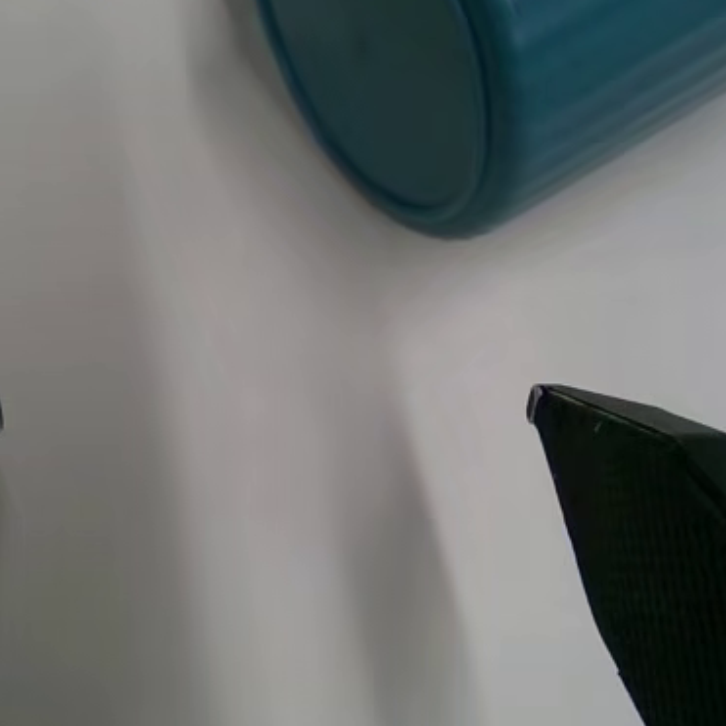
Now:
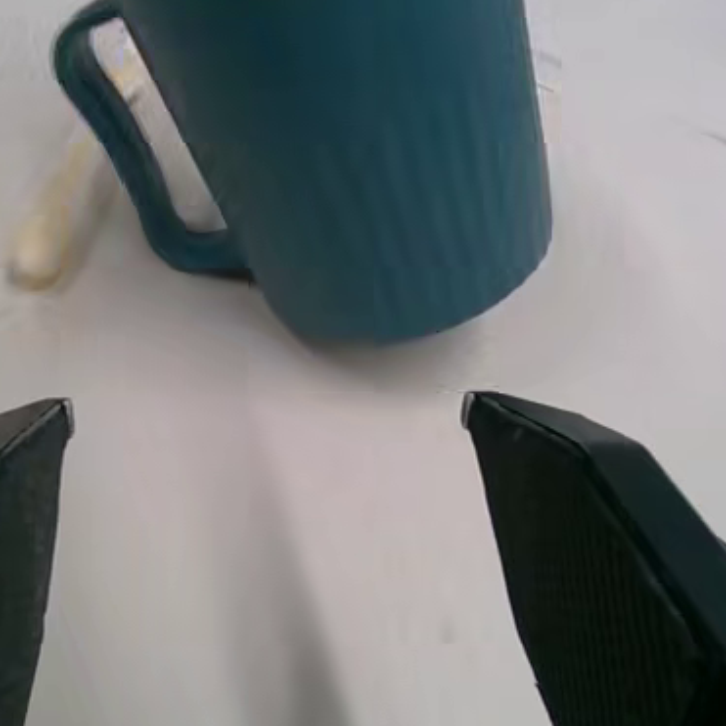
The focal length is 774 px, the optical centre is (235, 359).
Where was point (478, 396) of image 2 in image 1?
on the gripper
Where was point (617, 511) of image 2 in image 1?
on the gripper
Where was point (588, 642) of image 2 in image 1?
on the gripper
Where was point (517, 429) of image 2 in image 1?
on the gripper
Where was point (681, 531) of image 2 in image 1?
on the gripper
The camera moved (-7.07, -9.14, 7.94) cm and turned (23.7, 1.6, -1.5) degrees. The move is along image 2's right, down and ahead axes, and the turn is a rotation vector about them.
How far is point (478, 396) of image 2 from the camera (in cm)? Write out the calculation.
In image 1: it moves with the camera, so can't triangulate
Depth ≈ 10.1 cm
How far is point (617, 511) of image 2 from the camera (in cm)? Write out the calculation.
In image 1: it moves with the camera, so can't triangulate
Depth ≈ 6.6 cm
